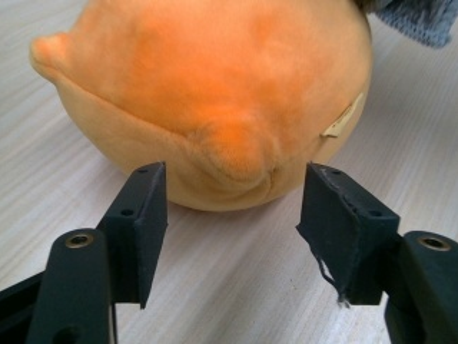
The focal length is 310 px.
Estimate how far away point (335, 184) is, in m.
0.087
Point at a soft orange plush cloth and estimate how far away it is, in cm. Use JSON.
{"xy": [205, 85], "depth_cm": 11.3}
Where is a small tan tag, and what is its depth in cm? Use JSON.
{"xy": [334, 131], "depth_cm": 12.1}
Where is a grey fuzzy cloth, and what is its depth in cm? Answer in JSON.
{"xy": [422, 17], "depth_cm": 12.2}
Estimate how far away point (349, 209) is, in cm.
7.6
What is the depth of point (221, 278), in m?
0.145
